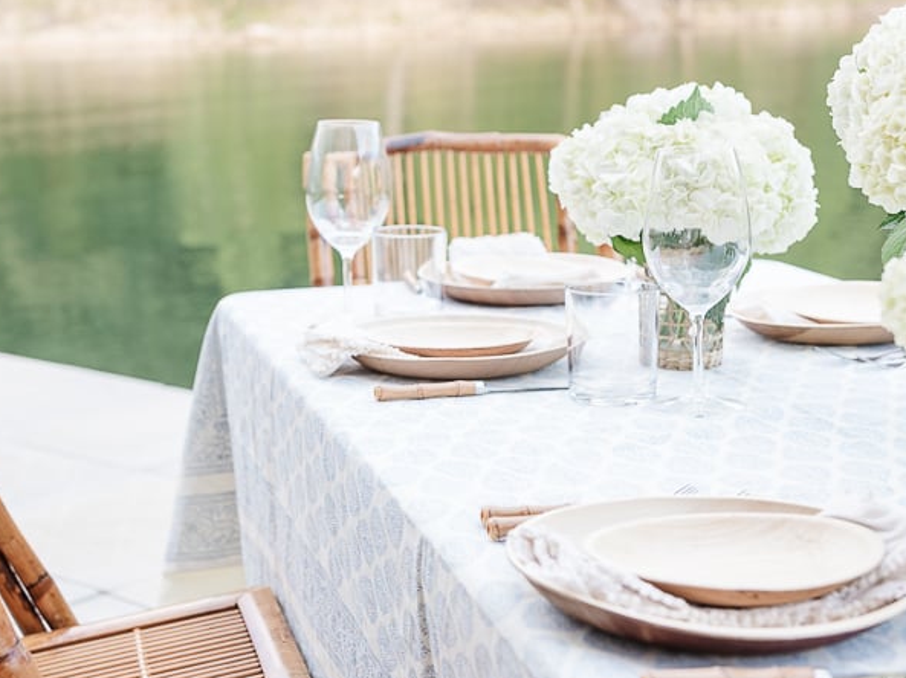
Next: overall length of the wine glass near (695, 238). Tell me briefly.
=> Best guess, 0.23 m.
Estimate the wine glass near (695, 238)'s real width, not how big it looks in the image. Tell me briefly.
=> Best guess: 0.09 m.
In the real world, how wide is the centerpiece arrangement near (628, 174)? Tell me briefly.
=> I'd estimate 0.26 m.
